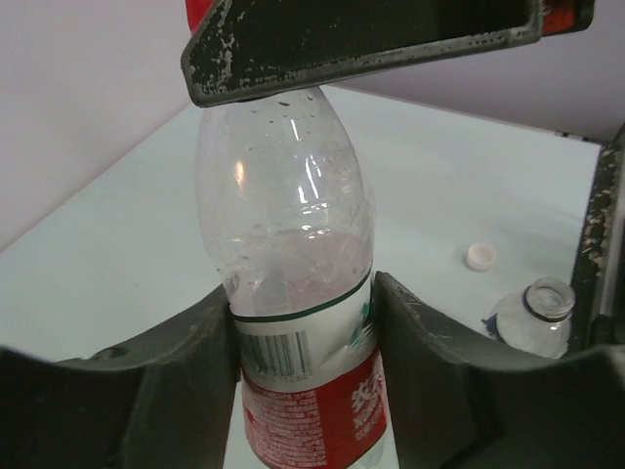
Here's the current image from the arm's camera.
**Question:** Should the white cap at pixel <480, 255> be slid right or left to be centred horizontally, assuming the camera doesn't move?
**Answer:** left

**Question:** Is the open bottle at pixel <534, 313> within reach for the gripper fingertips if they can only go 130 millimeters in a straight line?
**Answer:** no

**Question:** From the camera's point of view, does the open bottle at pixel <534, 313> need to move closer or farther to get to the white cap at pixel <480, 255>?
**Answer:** farther

